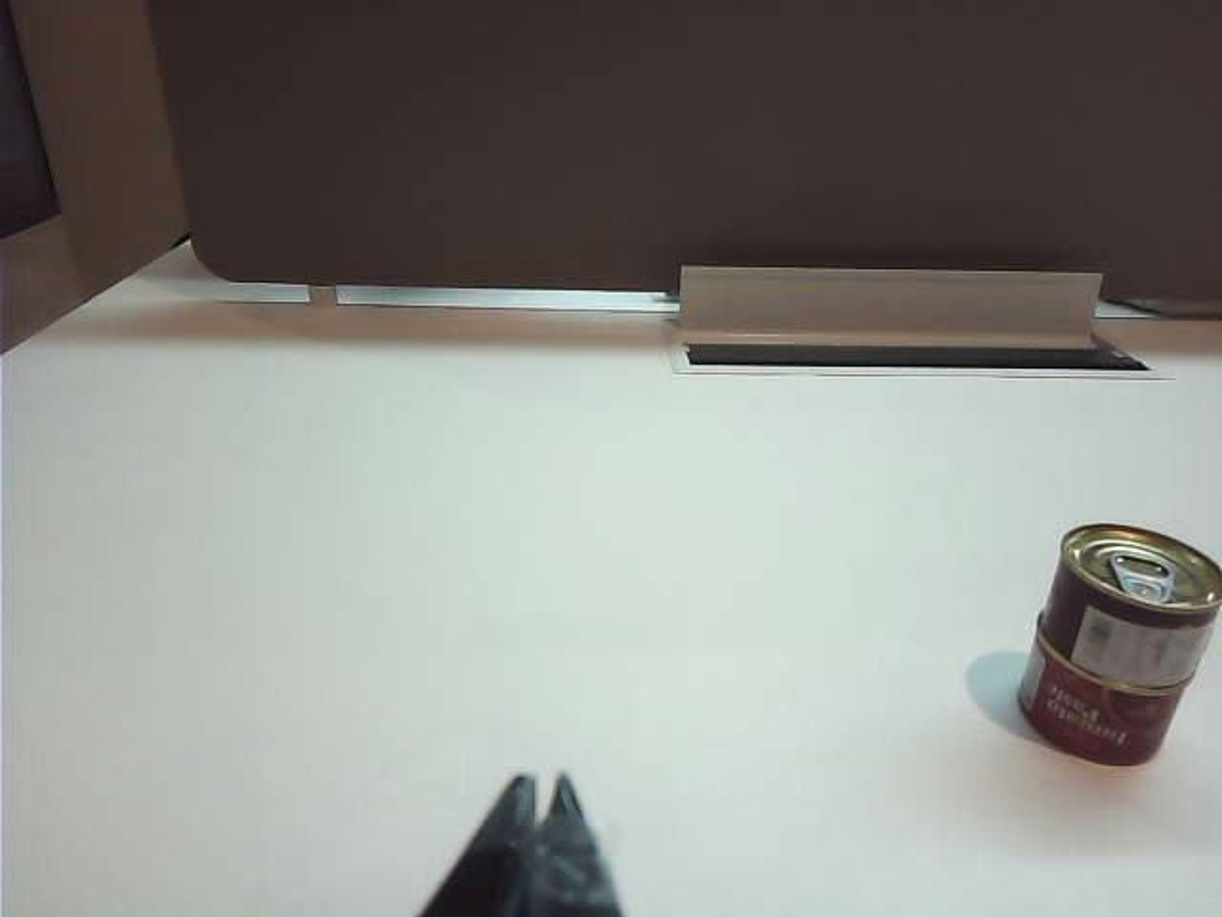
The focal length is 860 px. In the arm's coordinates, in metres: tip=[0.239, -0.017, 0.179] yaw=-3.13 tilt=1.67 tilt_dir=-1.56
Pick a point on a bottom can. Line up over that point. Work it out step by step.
Bottom can: at (1093, 709)
Where the gripper would land: below the picture
Error right in the picture ≈ 0.183 m
Error up in the picture ≈ 0.191 m
Picture right, in the arm's axes = (cos(yaw), sin(yaw)) = (cos(-3.13), sin(-3.13)) = (-1.000, -0.012)
Picture up, in the arm's axes = (-sin(yaw), cos(yaw)) = (0.012, -1.000)
Move = error right * picture right + error up * picture up = 0.183 * (-1.000, -0.012) + 0.191 * (0.012, -1.000) = (-0.181, -0.193) m
New position = tip + move = (0.239, -0.017) + (-0.181, -0.193) = (0.058, -0.210) m
Length of the move = sqrt((-0.181)^2 + (-0.193)^2) = 0.265 m
Lined up before the move (within 0.02 m)? 0.265 >= 0.02, so no
